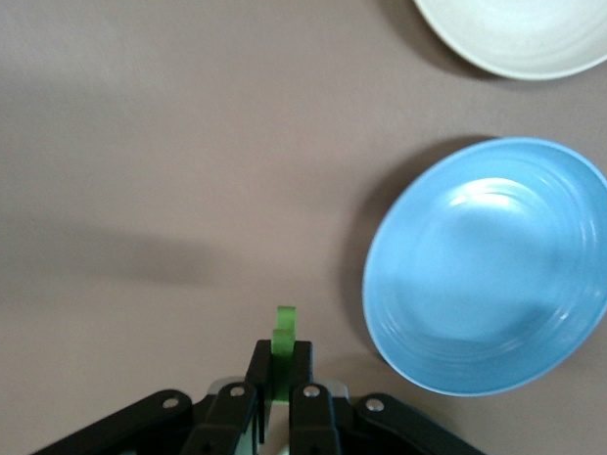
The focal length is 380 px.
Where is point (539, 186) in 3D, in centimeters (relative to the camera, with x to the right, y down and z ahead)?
(16.9, -2.9, 26.7)

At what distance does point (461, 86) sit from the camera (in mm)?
256

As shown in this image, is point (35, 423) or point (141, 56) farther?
point (35, 423)

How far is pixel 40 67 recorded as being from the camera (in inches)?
8.84

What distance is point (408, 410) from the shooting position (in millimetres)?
108

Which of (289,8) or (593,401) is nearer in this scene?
(289,8)

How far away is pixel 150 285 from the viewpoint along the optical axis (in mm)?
268

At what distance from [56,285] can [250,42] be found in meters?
0.21

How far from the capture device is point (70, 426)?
0.29 m

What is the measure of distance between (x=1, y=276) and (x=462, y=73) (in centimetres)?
33.8

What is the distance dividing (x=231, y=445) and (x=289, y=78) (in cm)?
21.3

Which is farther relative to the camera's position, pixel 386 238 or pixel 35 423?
pixel 35 423

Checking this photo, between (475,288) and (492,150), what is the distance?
0.11 m

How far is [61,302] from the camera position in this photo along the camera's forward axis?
26.4 cm

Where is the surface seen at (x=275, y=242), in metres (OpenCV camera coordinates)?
(-0.020, 0.010, 0.270)

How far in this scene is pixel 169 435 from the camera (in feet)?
0.34

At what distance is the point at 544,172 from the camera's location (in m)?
0.26
